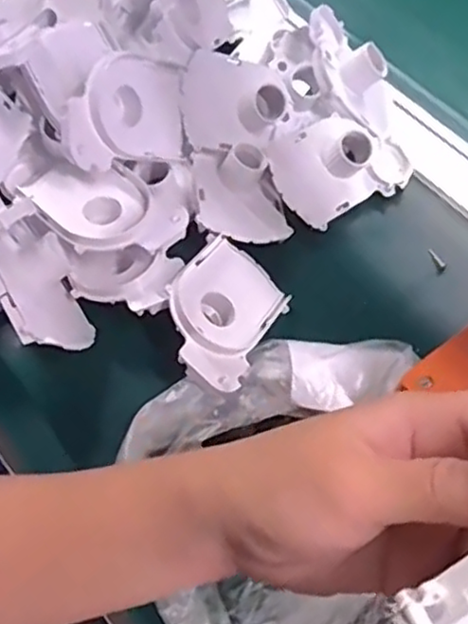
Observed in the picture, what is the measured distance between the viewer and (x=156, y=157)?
44.1cm

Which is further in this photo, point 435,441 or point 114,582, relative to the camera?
point 114,582

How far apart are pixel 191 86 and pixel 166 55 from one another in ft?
0.09

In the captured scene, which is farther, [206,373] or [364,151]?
[364,151]

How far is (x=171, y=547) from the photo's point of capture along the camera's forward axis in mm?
245

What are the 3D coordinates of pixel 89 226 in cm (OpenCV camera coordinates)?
(-9.1, -5.4, 42.1)

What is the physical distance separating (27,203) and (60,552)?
21.4 centimetres

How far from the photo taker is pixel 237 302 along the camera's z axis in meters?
0.42

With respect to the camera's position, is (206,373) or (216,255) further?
(216,255)

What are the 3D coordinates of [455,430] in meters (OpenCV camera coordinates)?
(0.071, 0.038, 0.215)

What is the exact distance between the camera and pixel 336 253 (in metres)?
0.47

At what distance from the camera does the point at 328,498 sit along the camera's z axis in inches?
8.01

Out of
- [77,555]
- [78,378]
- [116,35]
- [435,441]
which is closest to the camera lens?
[435,441]

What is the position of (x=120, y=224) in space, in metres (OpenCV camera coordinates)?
(-0.070, -0.054, 0.415)

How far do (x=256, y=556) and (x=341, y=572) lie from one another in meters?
0.03

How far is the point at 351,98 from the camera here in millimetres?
491

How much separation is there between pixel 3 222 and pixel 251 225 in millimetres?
163

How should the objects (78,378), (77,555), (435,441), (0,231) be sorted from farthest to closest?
(78,378), (0,231), (77,555), (435,441)

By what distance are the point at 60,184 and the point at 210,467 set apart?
0.26 m

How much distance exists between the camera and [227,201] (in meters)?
0.46

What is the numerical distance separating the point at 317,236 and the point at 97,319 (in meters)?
0.16

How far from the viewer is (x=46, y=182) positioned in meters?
0.43

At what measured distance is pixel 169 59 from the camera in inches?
17.29
